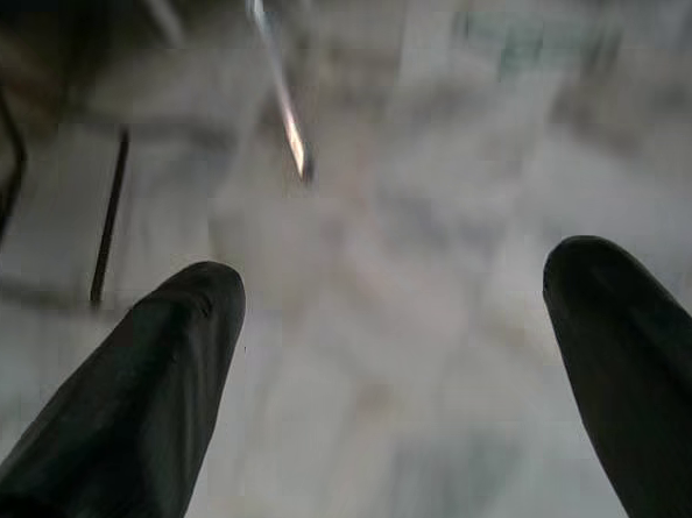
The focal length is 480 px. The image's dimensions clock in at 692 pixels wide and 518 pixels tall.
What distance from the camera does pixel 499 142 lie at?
2.994ft

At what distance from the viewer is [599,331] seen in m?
0.078

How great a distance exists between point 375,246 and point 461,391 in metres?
0.299

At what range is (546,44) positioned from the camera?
101.5 centimetres

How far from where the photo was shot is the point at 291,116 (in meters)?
0.932

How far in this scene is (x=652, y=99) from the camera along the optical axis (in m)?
0.877

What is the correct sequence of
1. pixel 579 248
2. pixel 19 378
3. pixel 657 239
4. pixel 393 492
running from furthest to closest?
pixel 19 378, pixel 657 239, pixel 393 492, pixel 579 248

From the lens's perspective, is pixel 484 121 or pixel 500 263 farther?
pixel 484 121

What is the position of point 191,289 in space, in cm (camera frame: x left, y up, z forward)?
(2.7, -0.5, 8.3)

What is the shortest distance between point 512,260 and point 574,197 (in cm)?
17.0

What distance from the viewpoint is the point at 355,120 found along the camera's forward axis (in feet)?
3.404

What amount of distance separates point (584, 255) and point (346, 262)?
2.547 ft

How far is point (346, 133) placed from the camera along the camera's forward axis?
102.5cm

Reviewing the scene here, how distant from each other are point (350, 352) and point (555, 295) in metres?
0.712

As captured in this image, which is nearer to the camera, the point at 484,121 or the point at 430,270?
the point at 430,270

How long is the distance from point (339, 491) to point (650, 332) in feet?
2.285

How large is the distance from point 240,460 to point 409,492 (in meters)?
0.268

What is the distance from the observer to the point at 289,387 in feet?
2.577

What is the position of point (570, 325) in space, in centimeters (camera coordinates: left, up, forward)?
(-4.3, -1.3, 8.8)

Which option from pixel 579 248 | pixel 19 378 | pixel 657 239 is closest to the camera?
pixel 579 248

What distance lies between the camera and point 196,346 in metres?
0.075

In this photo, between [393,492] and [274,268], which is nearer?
[393,492]

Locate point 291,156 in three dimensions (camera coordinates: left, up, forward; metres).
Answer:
(0.118, 0.224, 1.028)
